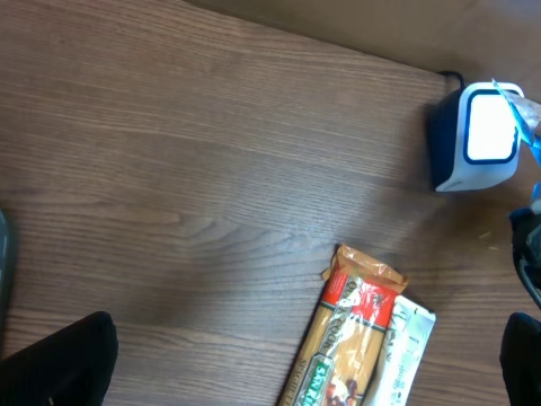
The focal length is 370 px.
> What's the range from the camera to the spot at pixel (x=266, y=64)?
47 centimetres
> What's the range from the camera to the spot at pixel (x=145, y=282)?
42 centimetres
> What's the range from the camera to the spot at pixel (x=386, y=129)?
47 centimetres
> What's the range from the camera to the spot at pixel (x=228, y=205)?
44 centimetres
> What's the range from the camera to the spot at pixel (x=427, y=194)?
47 centimetres
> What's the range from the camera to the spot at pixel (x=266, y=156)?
45 centimetres
